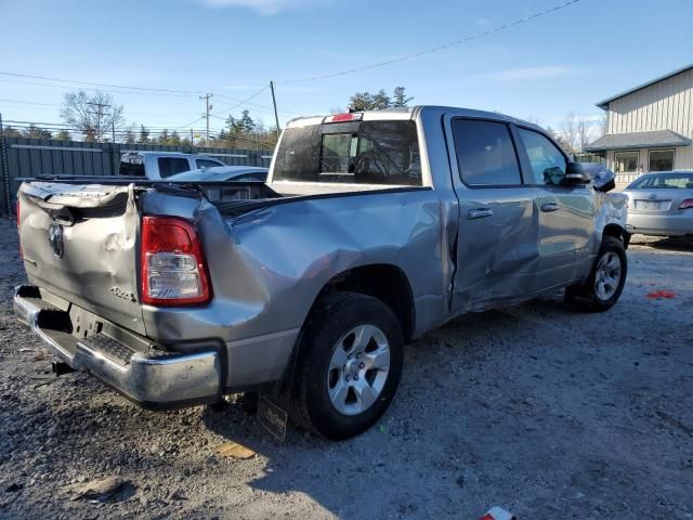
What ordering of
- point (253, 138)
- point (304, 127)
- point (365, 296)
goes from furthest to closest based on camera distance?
point (253, 138) > point (304, 127) > point (365, 296)

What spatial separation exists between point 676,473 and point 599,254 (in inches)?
123

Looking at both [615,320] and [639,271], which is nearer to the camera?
[615,320]

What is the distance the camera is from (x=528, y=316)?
581cm

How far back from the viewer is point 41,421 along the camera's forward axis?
11.0 feet

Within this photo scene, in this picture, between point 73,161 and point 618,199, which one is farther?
point 73,161

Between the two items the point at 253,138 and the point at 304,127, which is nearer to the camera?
the point at 304,127

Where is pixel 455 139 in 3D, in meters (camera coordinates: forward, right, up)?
(4.03, 0.77, 0.86)

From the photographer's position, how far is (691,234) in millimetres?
10641

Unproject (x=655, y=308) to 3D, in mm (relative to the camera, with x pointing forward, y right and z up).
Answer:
(6195, 3370, -525)

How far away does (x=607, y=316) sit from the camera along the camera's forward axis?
231 inches

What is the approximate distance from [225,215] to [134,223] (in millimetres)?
405

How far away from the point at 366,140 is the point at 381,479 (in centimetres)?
245

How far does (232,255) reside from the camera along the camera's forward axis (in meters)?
2.56

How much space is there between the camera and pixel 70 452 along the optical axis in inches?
120

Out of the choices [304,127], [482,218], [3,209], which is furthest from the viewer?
[3,209]

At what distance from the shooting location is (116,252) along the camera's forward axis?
2.60m

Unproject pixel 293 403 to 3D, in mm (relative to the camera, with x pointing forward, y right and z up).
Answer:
(3004, -278, -758)

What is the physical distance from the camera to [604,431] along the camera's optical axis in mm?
3398

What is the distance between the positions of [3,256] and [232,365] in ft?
27.1

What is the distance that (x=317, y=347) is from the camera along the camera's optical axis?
293 centimetres

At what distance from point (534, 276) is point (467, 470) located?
2.17 meters

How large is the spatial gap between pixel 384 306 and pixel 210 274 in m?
1.16
